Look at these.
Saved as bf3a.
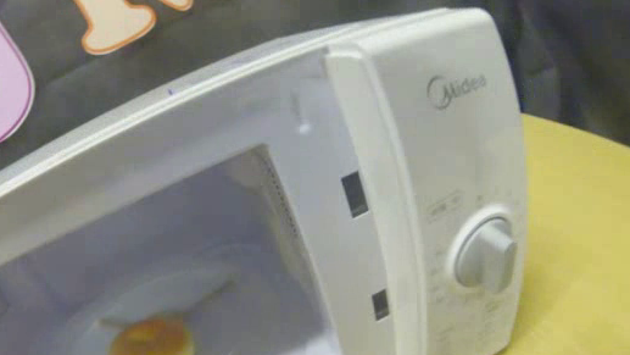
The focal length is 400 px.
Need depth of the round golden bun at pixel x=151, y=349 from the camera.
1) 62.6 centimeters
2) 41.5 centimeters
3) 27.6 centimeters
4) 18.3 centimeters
3)

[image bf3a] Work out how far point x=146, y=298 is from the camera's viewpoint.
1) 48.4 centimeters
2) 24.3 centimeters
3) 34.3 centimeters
3)

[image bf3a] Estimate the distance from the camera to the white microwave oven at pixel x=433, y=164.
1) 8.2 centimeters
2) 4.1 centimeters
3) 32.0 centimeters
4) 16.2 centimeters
4)

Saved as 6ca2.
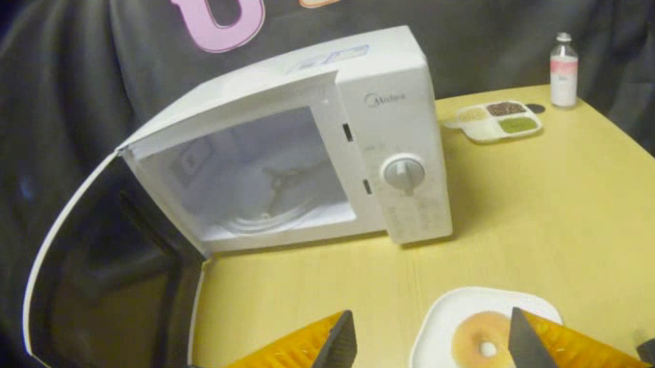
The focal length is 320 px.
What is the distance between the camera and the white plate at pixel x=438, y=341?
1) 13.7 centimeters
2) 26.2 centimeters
2)

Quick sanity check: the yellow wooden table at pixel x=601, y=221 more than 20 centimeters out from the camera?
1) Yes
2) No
1)

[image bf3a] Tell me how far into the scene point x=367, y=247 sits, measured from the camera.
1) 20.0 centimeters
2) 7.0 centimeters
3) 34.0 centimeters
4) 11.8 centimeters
1)

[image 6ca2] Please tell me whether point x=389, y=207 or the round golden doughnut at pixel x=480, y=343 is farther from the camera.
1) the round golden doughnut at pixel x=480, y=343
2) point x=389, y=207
2)

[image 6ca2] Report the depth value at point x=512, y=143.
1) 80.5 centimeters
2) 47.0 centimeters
2)

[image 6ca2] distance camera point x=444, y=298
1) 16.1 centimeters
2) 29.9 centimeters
2)

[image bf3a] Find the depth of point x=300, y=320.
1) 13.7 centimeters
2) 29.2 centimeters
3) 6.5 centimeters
2)

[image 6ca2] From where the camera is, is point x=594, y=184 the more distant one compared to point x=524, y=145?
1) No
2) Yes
1)

